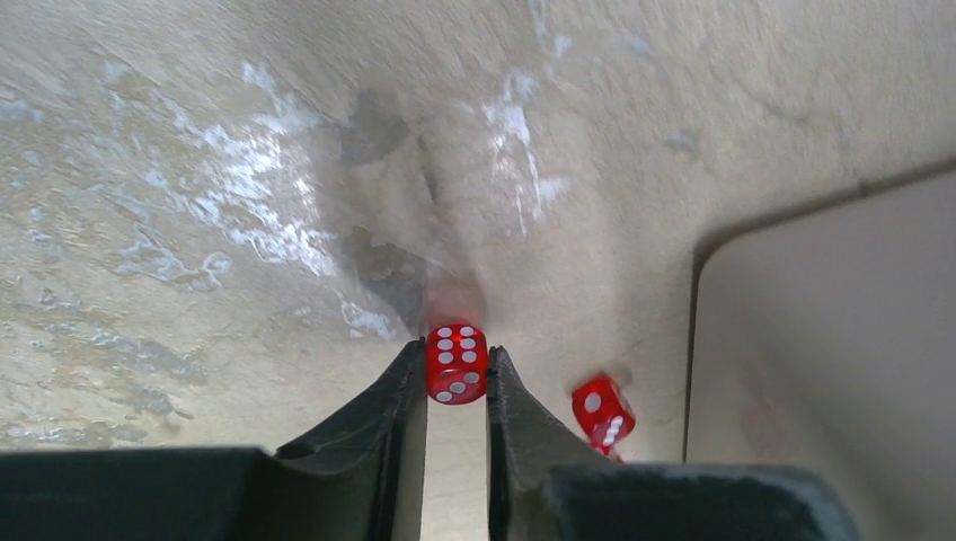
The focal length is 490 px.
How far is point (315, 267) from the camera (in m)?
0.132
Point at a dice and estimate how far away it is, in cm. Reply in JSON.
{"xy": [456, 346], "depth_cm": 14.7}
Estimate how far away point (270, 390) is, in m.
0.157
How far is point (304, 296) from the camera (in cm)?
13.7
